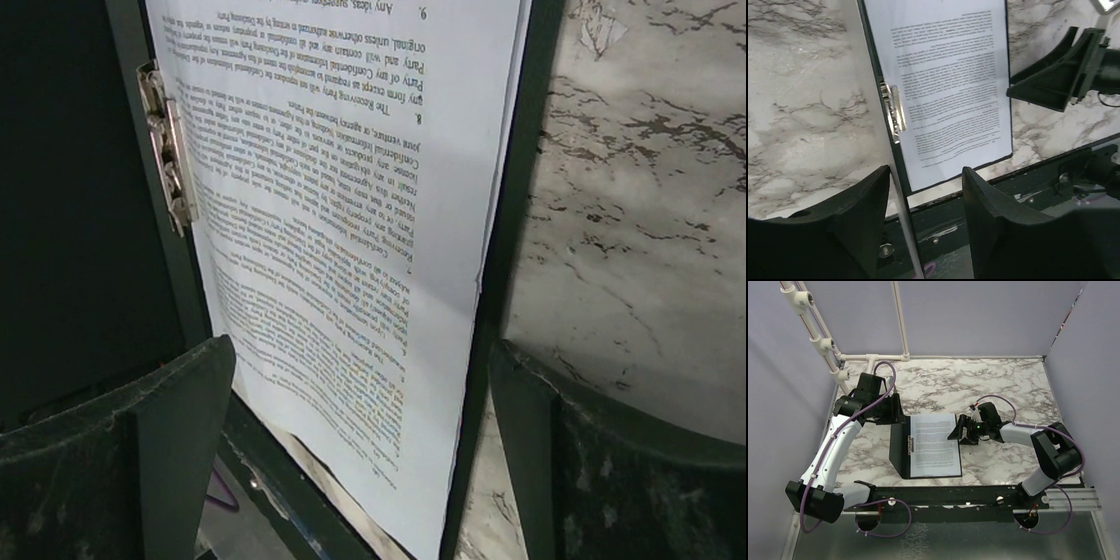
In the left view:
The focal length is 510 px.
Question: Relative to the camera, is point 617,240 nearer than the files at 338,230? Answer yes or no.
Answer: yes

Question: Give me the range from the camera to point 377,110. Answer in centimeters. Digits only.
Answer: 14.9

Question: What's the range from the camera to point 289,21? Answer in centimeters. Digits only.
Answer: 16.6

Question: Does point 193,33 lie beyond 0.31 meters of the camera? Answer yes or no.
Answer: no

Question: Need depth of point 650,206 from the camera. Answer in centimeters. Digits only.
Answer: 10.2

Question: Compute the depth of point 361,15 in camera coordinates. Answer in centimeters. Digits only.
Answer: 14.0

